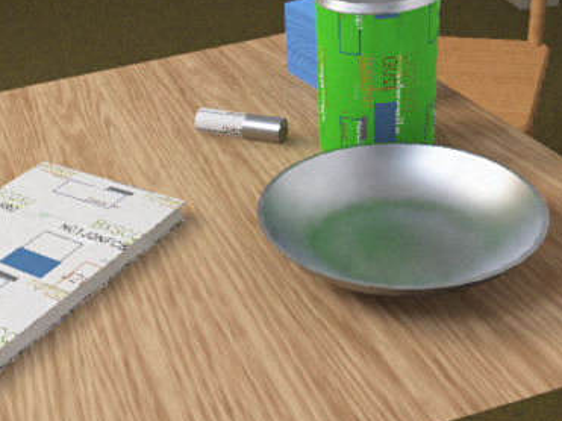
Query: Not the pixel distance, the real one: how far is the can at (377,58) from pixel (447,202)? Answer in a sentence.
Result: It's about 9.3 centimeters.
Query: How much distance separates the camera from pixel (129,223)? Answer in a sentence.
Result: That's 48.4 centimeters.
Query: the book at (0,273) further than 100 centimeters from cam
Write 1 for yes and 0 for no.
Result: 0
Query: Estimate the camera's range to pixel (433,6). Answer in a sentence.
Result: I'd estimate 50.6 centimeters.
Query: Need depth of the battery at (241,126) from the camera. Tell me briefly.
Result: Around 58.5 centimeters.
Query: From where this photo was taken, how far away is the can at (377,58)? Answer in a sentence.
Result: It's 50.5 centimeters away.
